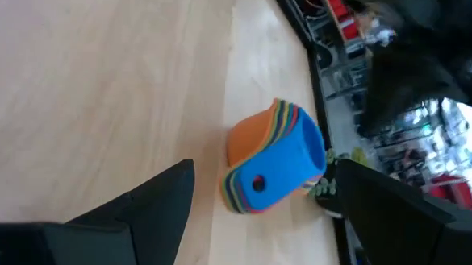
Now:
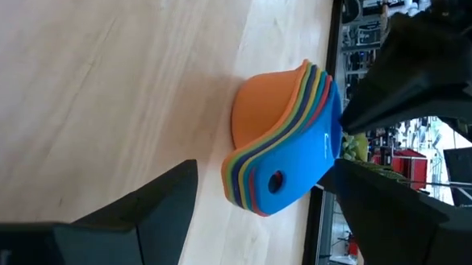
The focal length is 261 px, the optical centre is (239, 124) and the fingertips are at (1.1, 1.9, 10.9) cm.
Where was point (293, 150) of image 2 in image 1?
[268, 158]
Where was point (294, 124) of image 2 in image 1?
[271, 142]
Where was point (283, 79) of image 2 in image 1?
[261, 116]
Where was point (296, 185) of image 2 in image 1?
[278, 185]
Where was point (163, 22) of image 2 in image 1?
[158, 95]
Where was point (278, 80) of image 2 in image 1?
[257, 118]
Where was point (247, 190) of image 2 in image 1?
[238, 195]
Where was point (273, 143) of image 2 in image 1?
[253, 156]
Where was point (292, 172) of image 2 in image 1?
[272, 175]
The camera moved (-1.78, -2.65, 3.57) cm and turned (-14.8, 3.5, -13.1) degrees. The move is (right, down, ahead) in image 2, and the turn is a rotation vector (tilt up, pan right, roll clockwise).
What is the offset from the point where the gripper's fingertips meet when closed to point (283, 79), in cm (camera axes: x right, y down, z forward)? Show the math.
Match in image 1: (261, 116)
Lens distortion: small
Without the rotation = (261, 116) rotated by (14.8, -3.5, 13.1) degrees = (255, 51)
Disparity in x = 255 - 283 = -28 px
Pixels from centre = 255 - 239 = 16 px
Depth = (focal length × move right - pixels from centre × move ahead) / disparity = (261 × (-1.78) - 16 × 3.57) / (-28) = (-464.58 - 57.12) / (-28) = -521.7 / (-28) = 18.6 cm
Right of the camera = (x - centre x) × depth / focal length = (283 - 239) × 18.6 / 261 = 3.1 cm
Down from the camera = (y - centre y) × depth / focal length = (79 - 124) × 18.6 / 261 = -3.2 cm
From the fingertips = (right, down, depth) - fingertips = (3.1, -3.2, 18.6) - (1.1, 1.9, 10.9) = (2.0, -5.1, 7.7) cm
Between the fingers? no
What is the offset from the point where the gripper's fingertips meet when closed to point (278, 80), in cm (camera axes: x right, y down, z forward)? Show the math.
Match in image 1: (257, 118)
Lens distortion: small
Without the rotation = (257, 118) rotated by (14.8, -3.5, 13.1) degrees = (250, 52)
Disparity in x = 250 - 278 = -28 px
Pixels from centre = 250 - 239 = 11 px
Depth = (focal length × move right - pixels from centre × move ahead) / disparity = (261 × (-1.78) - 11 × 3.57) / (-28) = (-464.58 - 39.27) / (-28) = -503.85 / (-28) = 18.0 cm
Right of the camera = (x - centre x) × depth / focal length = (278 - 239) × 18.0 / 261 = 2.7 cm
Down from the camera = (y - centre y) × depth / focal length = (80 - 124) × 18.0 / 261 = -3.0 cm
From the fingertips = (right, down, depth) - fingertips = (2.7, -3.0, 18.0) - (1.1, 1.9, 10.9) = (1.6, -4.9, 7.1) cm
Between the fingers? no
